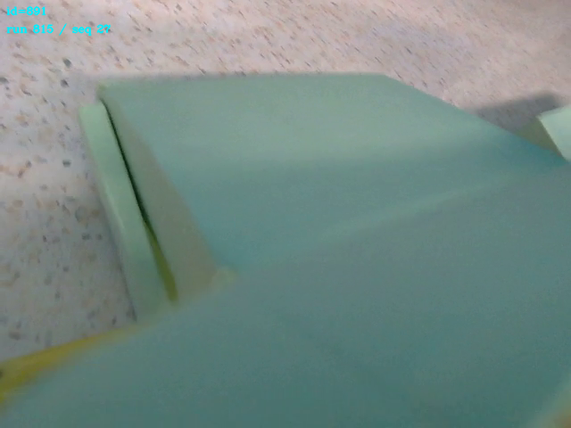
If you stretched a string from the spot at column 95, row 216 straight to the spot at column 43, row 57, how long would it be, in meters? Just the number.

0.08

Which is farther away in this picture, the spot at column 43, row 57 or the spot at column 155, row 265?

spot at column 43, row 57

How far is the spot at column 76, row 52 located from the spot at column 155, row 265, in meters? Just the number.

0.12

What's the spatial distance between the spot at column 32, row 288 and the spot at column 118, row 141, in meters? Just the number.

0.06

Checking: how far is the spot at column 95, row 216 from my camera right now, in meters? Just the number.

0.14

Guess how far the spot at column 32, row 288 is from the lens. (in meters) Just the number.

0.12

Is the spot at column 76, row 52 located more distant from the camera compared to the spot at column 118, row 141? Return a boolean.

true

